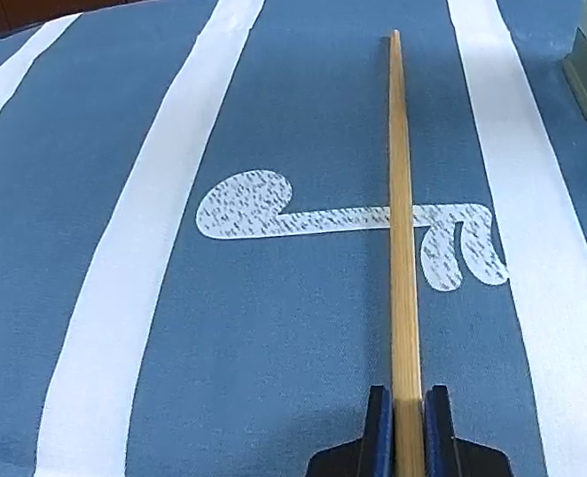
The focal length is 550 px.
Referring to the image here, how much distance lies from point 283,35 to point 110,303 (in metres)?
0.163

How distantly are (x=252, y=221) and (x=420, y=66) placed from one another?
4.36 inches

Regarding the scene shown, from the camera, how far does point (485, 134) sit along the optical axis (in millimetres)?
192

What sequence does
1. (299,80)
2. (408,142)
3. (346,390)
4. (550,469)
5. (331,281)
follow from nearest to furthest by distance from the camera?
(550,469), (346,390), (331,281), (408,142), (299,80)

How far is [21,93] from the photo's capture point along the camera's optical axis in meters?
0.262

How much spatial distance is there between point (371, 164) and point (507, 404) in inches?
3.78

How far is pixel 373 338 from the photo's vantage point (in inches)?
5.50

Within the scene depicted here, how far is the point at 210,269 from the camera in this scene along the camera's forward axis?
0.163m

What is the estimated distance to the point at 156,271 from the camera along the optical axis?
16.6 cm

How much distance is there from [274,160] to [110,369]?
9.2 cm

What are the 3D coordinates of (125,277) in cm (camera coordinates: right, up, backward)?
(-5.3, -1.1, -16.6)

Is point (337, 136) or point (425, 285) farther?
point (337, 136)

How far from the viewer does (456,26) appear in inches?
9.93

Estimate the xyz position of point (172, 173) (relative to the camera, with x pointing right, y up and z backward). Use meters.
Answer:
(-0.045, 0.024, -0.197)

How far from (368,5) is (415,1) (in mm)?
27

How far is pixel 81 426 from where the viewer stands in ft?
0.435

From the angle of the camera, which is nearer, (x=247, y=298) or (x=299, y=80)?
(x=247, y=298)

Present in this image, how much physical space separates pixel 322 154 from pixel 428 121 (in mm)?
44

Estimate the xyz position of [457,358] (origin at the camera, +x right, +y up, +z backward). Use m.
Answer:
(0.041, -0.031, -0.132)

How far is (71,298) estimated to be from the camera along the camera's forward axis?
16.3cm

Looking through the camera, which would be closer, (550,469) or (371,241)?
(550,469)

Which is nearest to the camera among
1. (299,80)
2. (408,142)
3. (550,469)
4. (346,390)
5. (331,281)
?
(550,469)

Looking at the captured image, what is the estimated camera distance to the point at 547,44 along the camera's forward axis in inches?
9.25
